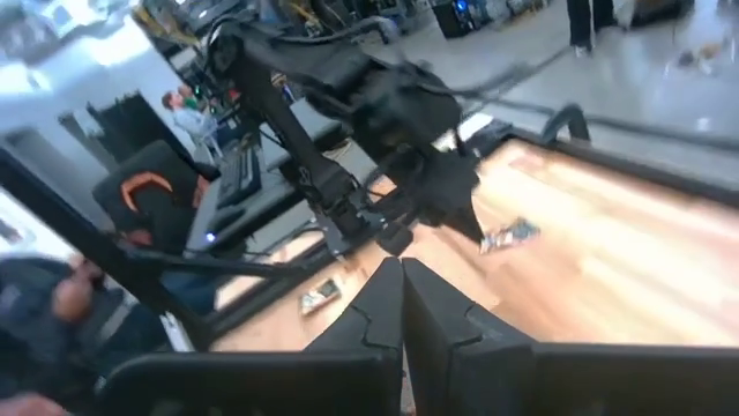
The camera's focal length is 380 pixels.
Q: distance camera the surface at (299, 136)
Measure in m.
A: ~0.63 m.
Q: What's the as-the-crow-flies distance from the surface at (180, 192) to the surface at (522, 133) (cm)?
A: ~188 cm.
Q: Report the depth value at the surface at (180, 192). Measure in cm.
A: ~205 cm.
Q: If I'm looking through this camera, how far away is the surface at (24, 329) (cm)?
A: ~116 cm.
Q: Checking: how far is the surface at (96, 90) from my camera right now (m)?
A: ~4.41 m.
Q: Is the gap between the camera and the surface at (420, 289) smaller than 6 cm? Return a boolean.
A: False
